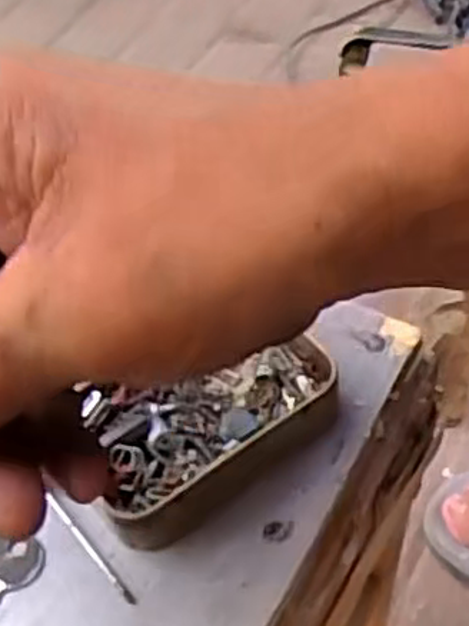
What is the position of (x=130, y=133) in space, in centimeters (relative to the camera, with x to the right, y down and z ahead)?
(-2.0, -3.4, 18.2)

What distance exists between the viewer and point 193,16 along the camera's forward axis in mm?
1234

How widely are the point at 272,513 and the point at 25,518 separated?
0.128m

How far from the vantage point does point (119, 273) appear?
0.170 meters

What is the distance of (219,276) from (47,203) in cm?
3.6

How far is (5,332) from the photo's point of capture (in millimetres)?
176

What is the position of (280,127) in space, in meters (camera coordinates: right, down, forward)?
(0.009, -0.037, 0.190)

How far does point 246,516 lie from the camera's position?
320mm

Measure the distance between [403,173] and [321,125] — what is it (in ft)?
0.066

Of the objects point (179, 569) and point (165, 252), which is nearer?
point (165, 252)

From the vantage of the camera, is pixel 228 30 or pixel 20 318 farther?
pixel 228 30

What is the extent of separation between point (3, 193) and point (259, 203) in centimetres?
5.1

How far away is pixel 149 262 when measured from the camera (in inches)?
6.71

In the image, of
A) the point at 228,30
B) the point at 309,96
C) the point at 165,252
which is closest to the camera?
the point at 165,252

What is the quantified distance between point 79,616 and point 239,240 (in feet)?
0.573

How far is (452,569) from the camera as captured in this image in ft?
2.473

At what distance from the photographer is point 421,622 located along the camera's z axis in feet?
2.425

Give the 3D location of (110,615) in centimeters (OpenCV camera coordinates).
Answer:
(-3.9, 9.6, 30.2)

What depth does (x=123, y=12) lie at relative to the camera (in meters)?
1.240

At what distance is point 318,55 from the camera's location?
117.7 cm

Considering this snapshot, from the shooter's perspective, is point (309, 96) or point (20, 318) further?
point (309, 96)

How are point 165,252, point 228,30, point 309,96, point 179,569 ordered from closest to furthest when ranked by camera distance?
point 165,252, point 309,96, point 179,569, point 228,30

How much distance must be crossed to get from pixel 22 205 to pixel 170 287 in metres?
0.039
